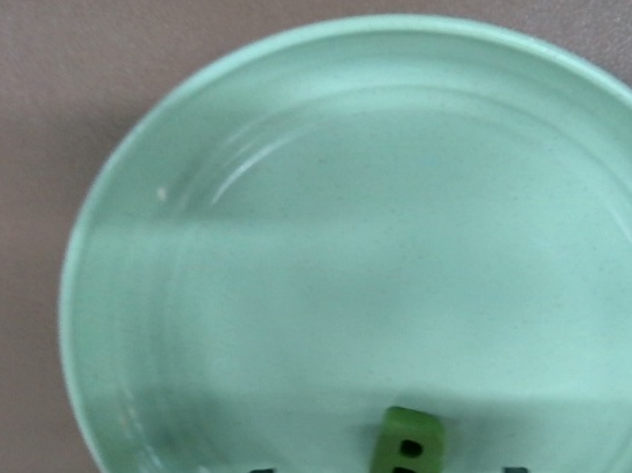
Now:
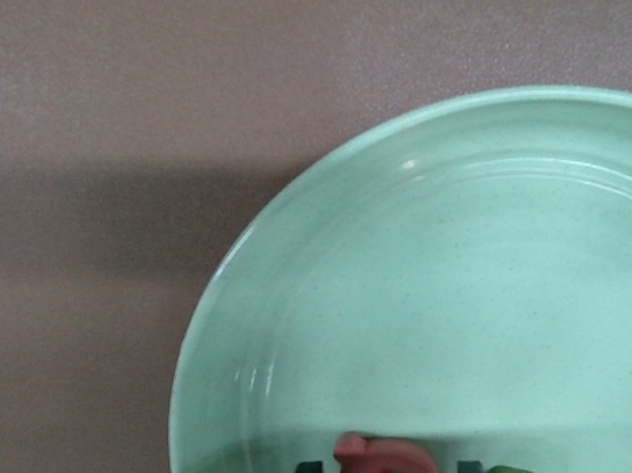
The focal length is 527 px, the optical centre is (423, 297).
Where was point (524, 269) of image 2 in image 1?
[409, 211]
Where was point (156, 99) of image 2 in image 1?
[47, 39]
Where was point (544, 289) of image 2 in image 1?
[431, 233]
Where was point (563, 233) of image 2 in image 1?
[448, 175]
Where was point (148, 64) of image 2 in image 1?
[34, 2]
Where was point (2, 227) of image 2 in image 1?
out of view
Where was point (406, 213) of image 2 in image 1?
[285, 153]
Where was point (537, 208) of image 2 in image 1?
[419, 148]
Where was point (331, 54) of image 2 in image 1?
out of view
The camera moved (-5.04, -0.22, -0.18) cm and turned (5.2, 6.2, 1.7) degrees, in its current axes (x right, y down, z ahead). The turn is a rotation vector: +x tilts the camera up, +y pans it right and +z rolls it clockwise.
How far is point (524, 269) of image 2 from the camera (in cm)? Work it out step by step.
Match in image 1: (409, 211)
Lens distortion: small
Without the rotation = (409, 211) rotated by (-5.2, -6.2, -1.7) degrees = (350, 260)
Parallax in x = 350 - 524 = -174 px
Pixels from centre = 350 - 423 = -73 px
Depth = (focal length · move right - pixels from centre · move ahead) / parallax = (527 · (-5.04) - (-73) · (-0.18)) / (-174) = (-2656.08 - 13.14) / (-174) = -2669.22 / (-174) = 15.3 cm
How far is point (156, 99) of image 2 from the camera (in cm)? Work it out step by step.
Match in image 1: (47, 39)
Lens distortion: small
Without the rotation = (47, 39) rotated by (-5.2, -6.2, -1.7) degrees = (-36, 89)
Parallax in x = -36 - 156 = -192 px
Pixels from centre = -36 - 423 = -459 px
Depth = (focal length · move right - pixels from centre · move ahead) / parallax = (527 · (-5.04) - (-459) · (-0.18)) / (-192) = (-2656.08 - 82.62) / (-192) = -2738.7 / (-192) = 14.3 cm
